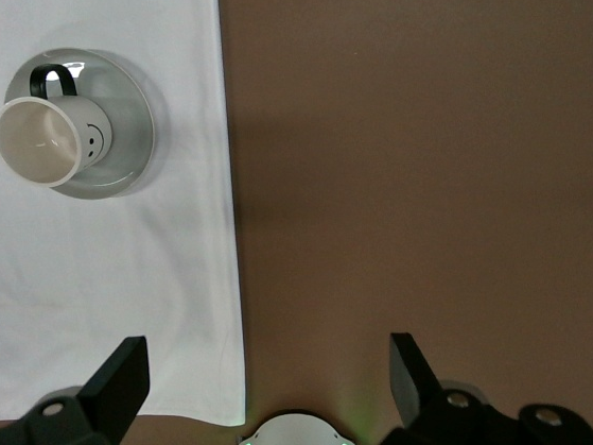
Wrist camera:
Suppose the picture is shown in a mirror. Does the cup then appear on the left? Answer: no
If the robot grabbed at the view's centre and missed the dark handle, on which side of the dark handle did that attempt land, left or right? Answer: right
